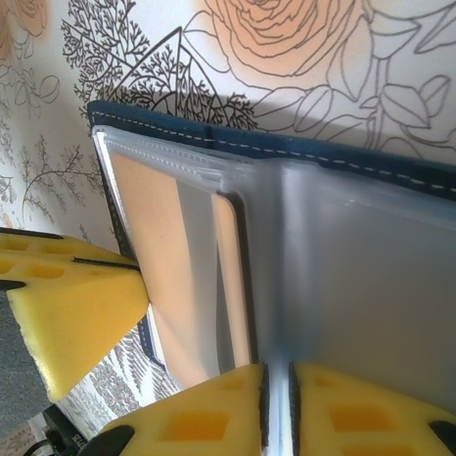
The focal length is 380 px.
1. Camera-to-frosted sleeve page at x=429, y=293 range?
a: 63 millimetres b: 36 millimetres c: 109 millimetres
a
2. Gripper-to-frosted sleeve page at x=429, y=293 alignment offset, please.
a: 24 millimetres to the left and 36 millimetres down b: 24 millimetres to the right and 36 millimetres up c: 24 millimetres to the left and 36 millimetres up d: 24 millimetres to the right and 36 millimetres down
b
